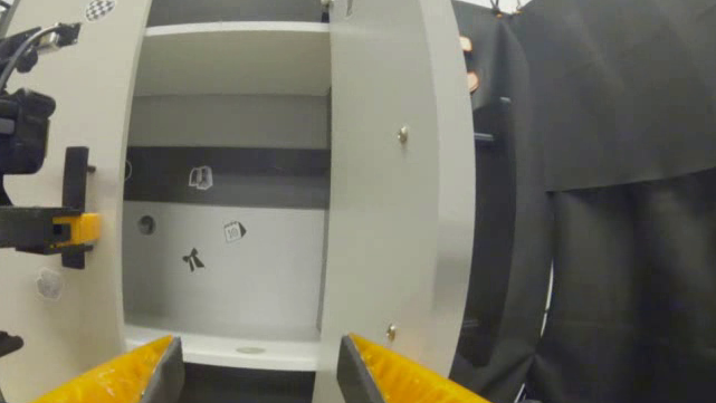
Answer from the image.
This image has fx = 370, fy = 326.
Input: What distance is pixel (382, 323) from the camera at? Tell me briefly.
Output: About 15.3 centimetres.
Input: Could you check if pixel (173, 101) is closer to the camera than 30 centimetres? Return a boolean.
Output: False
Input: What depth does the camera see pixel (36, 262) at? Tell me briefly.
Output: Roughly 29.1 centimetres.
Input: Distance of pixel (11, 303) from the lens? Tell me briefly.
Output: That's 28.0 centimetres.
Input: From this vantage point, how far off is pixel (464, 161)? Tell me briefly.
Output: It's about 10.8 centimetres away.
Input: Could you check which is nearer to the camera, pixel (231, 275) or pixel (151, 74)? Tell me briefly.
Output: pixel (151, 74)
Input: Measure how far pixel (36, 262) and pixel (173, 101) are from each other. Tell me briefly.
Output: I get 42.7 centimetres.
